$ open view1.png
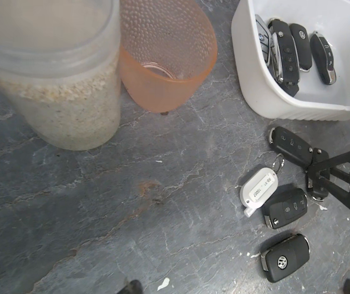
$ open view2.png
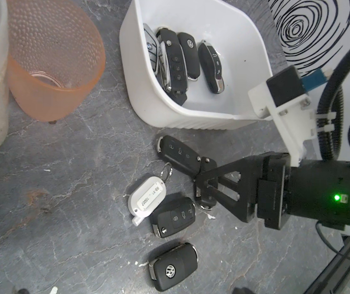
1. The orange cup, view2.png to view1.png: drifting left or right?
right
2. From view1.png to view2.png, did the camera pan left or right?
right
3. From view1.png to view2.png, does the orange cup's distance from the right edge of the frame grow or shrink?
grow
